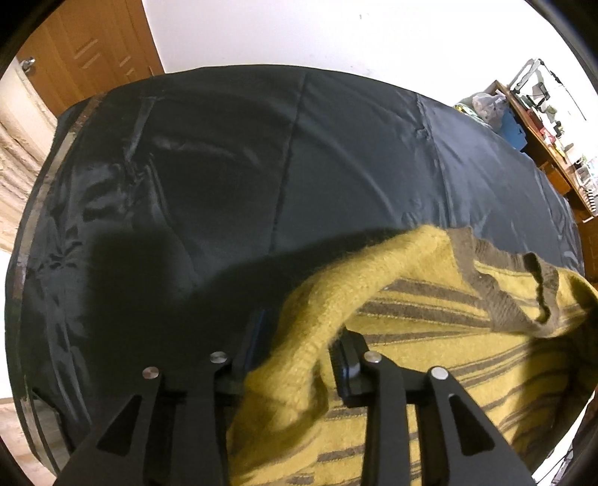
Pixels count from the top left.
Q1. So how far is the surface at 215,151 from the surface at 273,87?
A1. 11.7 cm.

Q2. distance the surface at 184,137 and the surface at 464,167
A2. 37.2 cm.

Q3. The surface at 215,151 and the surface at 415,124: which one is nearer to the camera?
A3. The surface at 215,151.

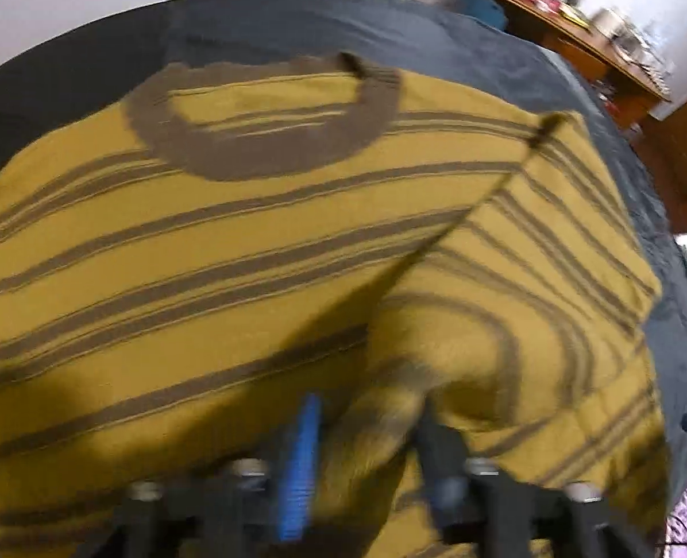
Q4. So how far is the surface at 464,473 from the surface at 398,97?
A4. 25.6 cm.

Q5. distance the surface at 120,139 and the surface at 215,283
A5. 12.3 cm.

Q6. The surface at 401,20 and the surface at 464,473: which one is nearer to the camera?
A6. The surface at 464,473.

